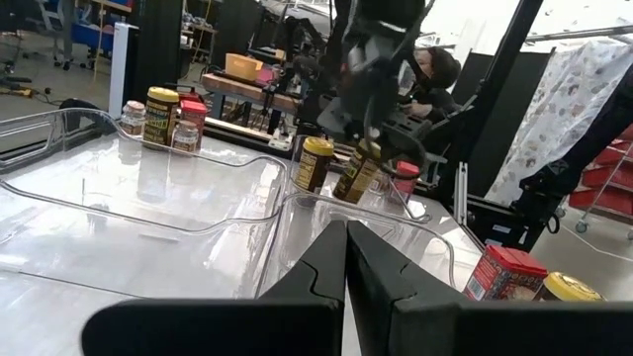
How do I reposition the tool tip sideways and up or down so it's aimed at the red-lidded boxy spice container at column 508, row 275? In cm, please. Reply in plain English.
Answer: To line the gripper up with the red-lidded boxy spice container at column 508, row 275, it should move 21.3 cm to the right and 17.7 cm down.
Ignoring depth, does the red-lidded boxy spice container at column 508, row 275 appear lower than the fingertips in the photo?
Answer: Yes.
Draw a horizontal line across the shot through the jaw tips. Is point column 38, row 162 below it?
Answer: No.
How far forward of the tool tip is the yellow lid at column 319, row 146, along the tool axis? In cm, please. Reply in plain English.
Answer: Looking down the gripper's axis, the fingertips are behind the yellow lid at column 319, row 146 by 38.5 cm.
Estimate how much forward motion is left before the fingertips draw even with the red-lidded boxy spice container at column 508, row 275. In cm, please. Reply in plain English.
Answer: The fingertips would draw level with the red-lidded boxy spice container at column 508, row 275 after a forward move of 21.8 cm.
